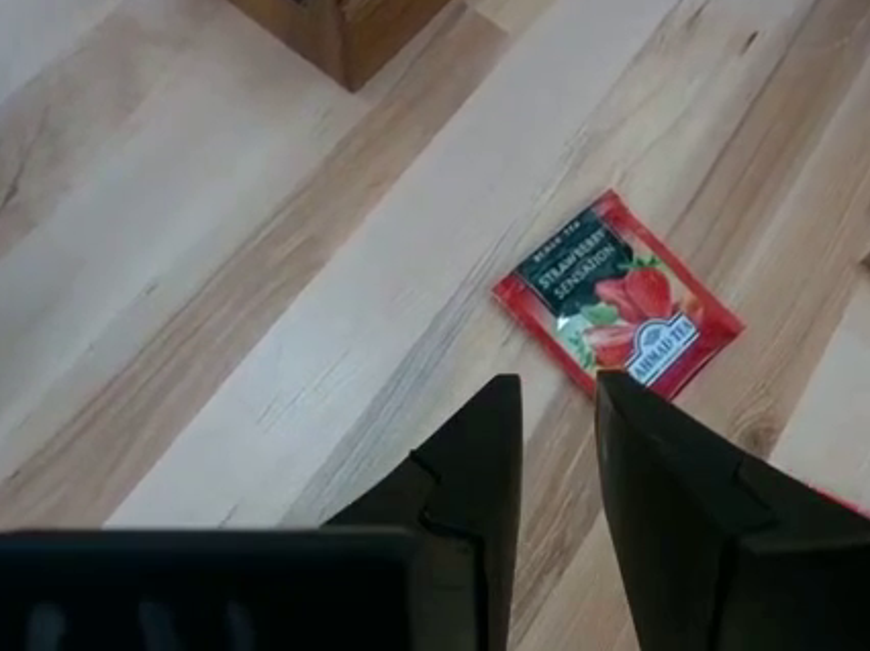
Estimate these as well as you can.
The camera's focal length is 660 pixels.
Prompt: How far am I from the red sachet located at x=605, y=296, measured at the fingertips? (in m) Digits only.
Response: 0.145

